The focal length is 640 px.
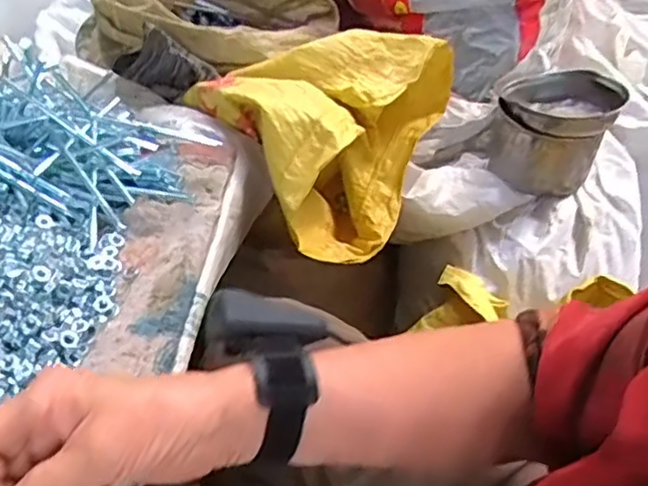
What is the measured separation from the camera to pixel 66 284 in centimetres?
49.8

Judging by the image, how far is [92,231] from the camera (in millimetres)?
562

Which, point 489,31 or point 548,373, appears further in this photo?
point 489,31

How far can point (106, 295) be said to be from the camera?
1.672 ft

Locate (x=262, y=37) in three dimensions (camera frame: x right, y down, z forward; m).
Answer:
(-0.076, -0.247, 0.793)

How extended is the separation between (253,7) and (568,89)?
0.42 meters

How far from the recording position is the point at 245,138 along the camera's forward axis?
69.6 centimetres

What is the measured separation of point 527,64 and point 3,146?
663 mm

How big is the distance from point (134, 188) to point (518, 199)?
50.5 cm

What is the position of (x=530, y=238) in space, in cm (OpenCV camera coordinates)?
(26.0, -0.4, 83.5)

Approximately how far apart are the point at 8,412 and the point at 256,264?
22.43 inches

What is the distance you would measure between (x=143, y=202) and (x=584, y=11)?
833mm

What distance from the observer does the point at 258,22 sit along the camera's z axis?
85.7 centimetres

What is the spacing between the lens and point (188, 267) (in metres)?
0.53

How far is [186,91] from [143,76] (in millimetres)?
55

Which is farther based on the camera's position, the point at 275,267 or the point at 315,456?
the point at 275,267

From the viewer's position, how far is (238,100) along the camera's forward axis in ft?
2.13

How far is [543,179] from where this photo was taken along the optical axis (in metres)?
0.85

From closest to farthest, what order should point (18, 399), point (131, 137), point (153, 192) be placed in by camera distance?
1. point (18, 399)
2. point (153, 192)
3. point (131, 137)

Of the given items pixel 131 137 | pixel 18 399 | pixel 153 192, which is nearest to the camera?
pixel 18 399

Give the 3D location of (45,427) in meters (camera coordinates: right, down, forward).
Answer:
(-0.136, 0.090, 0.300)

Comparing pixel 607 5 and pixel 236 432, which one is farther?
pixel 607 5

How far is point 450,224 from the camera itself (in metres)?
0.81
